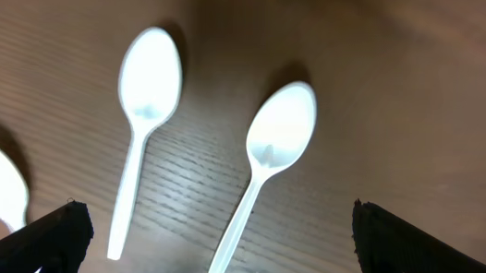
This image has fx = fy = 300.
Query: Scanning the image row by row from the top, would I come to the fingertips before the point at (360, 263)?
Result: Yes.
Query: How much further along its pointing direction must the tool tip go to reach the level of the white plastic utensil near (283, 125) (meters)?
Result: Roughly 0.089 m ahead of the tips.
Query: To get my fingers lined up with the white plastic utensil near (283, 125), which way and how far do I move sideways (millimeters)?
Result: It's 40 mm to the right.
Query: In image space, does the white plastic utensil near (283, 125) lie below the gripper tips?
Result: No.
